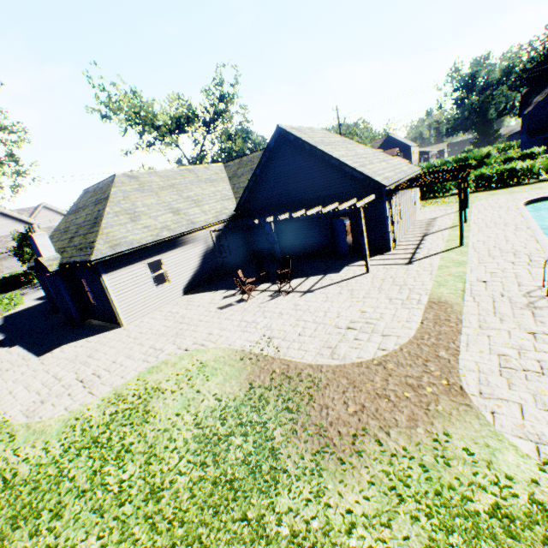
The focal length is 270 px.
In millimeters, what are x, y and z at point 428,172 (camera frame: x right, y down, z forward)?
(10990, -7215, 19484)

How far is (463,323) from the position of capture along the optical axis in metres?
7.42

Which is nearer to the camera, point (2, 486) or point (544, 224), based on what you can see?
point (2, 486)

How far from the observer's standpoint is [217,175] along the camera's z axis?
23.1 meters

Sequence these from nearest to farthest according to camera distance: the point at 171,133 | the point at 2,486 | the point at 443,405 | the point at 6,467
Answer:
the point at 443,405, the point at 2,486, the point at 6,467, the point at 171,133

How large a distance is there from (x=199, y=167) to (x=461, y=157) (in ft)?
223

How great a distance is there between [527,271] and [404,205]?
30.7 ft

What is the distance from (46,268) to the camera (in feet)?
48.9

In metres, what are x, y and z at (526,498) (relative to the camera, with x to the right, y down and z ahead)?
(3.31, 2.95, 3.60)

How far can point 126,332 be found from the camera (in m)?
12.5

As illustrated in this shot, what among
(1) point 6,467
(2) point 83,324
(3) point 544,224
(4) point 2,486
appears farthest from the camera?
(3) point 544,224

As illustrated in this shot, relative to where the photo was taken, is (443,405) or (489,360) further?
(489,360)

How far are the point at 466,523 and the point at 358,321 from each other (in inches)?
217

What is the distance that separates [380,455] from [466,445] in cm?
135

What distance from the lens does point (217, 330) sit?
10562 mm

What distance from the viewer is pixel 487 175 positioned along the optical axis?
84.2ft

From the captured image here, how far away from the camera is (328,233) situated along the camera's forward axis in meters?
16.5

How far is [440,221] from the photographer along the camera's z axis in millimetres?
18531

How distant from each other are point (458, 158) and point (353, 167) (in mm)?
67144

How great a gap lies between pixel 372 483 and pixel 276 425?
2.03m

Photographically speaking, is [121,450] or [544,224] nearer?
[121,450]

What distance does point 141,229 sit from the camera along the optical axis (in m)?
14.6

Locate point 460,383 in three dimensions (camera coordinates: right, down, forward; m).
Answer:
(3.80, 2.23, 5.59)
